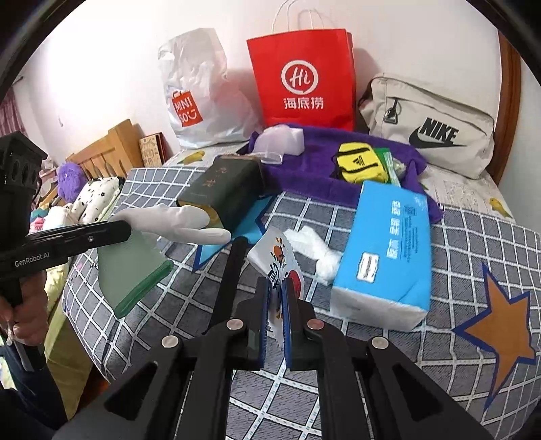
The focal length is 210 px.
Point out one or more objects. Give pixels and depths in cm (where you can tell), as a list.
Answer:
- snack packet [275, 257]: 12.8 cm
- white painted wall [118, 68]

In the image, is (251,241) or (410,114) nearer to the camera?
(251,241)

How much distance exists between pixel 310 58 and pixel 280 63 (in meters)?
0.070

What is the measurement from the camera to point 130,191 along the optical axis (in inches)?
17.83

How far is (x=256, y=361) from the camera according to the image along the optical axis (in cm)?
6.6

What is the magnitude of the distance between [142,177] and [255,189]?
35.4 cm

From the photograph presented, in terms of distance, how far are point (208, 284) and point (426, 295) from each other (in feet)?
0.745

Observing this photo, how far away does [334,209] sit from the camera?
0.290m

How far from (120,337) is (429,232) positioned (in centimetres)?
38.0

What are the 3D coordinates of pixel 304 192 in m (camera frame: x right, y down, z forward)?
(0.045, -0.057, 0.312)

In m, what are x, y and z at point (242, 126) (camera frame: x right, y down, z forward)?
(-0.081, -0.265, 0.483)

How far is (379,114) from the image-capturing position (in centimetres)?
36.4

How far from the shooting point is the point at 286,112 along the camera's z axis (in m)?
0.450

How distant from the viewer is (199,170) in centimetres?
40.4

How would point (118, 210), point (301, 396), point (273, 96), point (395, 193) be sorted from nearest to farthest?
1. point (301, 396)
2. point (395, 193)
3. point (118, 210)
4. point (273, 96)

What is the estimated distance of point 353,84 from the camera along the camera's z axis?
357 mm

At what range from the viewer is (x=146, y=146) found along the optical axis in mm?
784

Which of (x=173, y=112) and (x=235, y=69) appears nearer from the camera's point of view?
(x=173, y=112)
